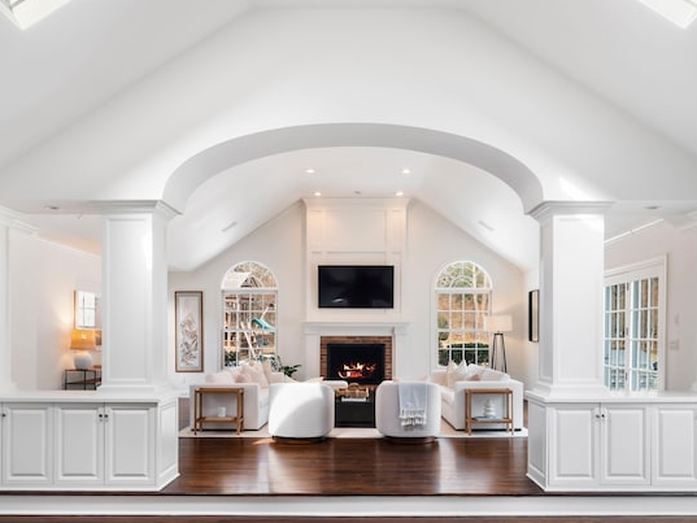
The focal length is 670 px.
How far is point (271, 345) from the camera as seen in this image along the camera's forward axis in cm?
1235

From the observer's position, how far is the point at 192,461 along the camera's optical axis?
6564mm

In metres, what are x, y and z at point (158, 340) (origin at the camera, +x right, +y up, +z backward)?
(-1.56, -0.65, -5.53)

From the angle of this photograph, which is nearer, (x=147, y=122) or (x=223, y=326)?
(x=147, y=122)

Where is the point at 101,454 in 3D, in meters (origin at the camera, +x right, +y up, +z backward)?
(-1.94, -1.52, -5.29)

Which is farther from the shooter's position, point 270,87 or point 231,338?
point 231,338

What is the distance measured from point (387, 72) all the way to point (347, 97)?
39 centimetres

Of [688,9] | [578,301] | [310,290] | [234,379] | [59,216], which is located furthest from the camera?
[310,290]

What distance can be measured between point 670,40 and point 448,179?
19.1 ft

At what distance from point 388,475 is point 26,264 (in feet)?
12.7

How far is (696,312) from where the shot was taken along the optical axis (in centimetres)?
622

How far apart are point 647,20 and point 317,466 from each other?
4.58 m

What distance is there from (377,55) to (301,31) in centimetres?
64

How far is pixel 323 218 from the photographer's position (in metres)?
12.2

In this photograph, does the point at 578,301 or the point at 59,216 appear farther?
the point at 59,216

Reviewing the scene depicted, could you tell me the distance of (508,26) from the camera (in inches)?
207

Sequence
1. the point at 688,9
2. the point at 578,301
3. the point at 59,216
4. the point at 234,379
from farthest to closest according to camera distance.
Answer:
the point at 234,379 → the point at 59,216 → the point at 578,301 → the point at 688,9

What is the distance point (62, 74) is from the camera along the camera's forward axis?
15.3 ft

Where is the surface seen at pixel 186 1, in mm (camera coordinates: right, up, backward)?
(-1162, 1860, -4805)

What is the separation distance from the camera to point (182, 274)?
12384 millimetres

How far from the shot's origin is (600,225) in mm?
5469

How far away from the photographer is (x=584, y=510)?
17.1 feet

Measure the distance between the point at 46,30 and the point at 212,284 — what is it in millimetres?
8474
